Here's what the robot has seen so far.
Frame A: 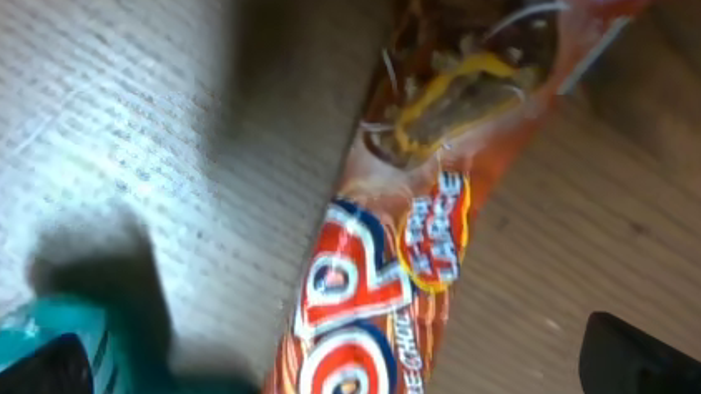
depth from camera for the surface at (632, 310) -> 163 mm.
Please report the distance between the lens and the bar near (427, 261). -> 129 mm.
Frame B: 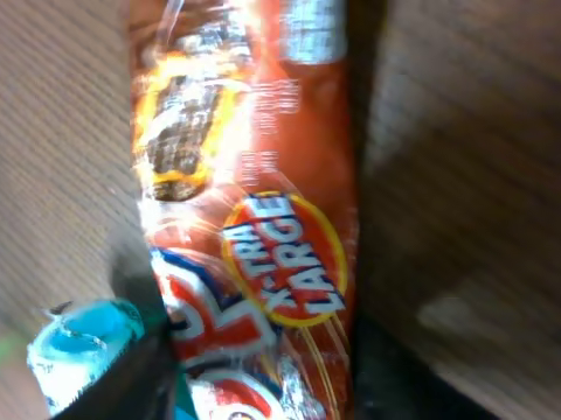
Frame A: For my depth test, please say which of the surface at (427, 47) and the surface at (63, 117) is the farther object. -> The surface at (63, 117).
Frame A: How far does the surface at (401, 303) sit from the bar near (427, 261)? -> 12 mm.
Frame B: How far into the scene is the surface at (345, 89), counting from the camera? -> 70 mm.
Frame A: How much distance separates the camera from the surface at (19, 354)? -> 122 mm.
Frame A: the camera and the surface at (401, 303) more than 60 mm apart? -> Yep.
